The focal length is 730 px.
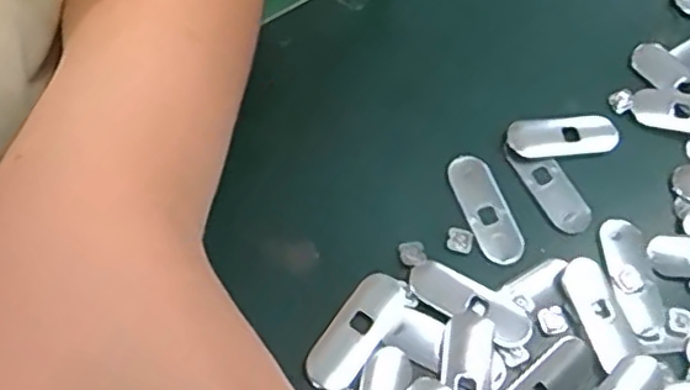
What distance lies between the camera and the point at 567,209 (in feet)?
1.030

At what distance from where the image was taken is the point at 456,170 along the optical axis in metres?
0.317

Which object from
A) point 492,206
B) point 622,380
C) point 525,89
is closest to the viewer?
point 622,380

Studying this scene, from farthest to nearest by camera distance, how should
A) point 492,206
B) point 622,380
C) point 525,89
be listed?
1. point 525,89
2. point 492,206
3. point 622,380

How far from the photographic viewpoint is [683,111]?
1.108 feet

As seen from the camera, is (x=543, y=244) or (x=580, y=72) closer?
(x=543, y=244)

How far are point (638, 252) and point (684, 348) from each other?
1.66 inches

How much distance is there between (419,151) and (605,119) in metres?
0.089

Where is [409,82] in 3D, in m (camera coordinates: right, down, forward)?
(0.030, -0.052, 0.340)

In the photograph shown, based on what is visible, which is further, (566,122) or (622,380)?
(566,122)

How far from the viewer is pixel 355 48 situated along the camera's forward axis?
1.125ft

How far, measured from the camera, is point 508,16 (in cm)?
36.5

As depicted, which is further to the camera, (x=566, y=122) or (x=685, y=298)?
(x=566, y=122)

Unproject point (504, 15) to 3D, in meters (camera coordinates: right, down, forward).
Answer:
(0.080, -0.090, 0.365)

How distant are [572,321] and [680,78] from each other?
0.453 feet

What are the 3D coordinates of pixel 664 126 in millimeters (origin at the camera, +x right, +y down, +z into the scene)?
(147, -31, 337)

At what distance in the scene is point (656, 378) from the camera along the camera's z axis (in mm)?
280

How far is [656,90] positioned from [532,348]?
143 mm

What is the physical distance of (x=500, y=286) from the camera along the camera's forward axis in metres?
0.296

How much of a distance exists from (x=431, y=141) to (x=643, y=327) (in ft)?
0.381

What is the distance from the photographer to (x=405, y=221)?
12.03 inches

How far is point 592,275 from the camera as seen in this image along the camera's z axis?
29.9 cm

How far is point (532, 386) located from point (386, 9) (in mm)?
188
